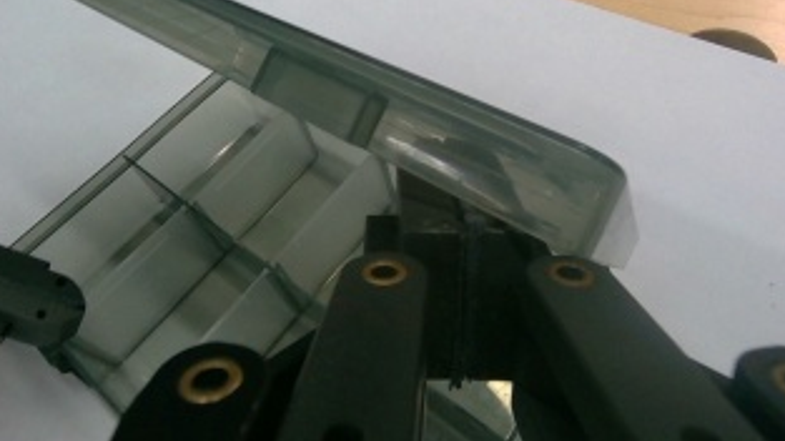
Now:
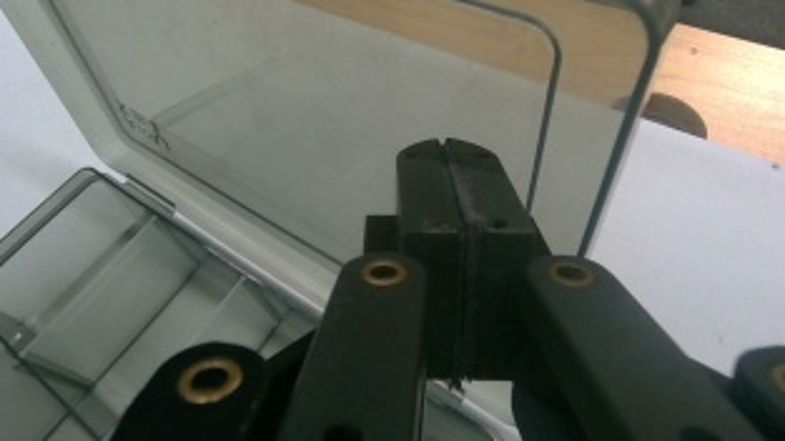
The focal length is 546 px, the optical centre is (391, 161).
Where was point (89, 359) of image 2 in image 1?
[231, 222]
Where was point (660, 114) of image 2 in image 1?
[733, 43]
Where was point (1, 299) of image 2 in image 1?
[159, 168]
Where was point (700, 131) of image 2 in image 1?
[771, 57]
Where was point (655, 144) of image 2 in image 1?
[732, 66]
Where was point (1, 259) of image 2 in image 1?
[158, 134]
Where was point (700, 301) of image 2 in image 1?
[774, 194]
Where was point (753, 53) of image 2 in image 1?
out of view
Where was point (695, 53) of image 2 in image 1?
out of view
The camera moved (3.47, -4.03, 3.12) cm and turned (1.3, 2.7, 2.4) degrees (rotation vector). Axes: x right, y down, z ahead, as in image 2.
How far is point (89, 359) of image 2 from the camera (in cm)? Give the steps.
Same point in image 1: (231, 222)
Lens distortion: small
Corrected for the turn = (231, 222) rotated by (-1.3, -2.7, -2.4) degrees = (205, 243)
Parallax in x = 205 − 89 = 116 px
Pixels from centre = 205 − 391 = -186 px
Depth = (focal length × move right − pixels from centre × move ahead) ÷ parallax = (546 × 3.47 − (-186) × 3.12) ÷ 116 = (1894.62 − (-580.32)) ÷ 116 = 2474.94 ÷ 116 = 21.3 cm
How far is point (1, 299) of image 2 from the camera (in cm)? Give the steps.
Same point in image 1: (159, 168)
Lens distortion: small
Corrected for the turn = (159, 168) rotated by (-1.3, -2.7, -2.4) degrees = (129, 191)
Parallax in x = 129 − 1 = 128 px
Pixels from centre = 129 − 391 = -262 px
Depth = (focal length × move right − pixels from centre × move ahead) ÷ parallax = (546 × 3.47 − (-262) × 3.12) ÷ 128 = (1894.62 − (-817.44)) ÷ 128 = 2712.06 ÷ 128 = 21.2 cm
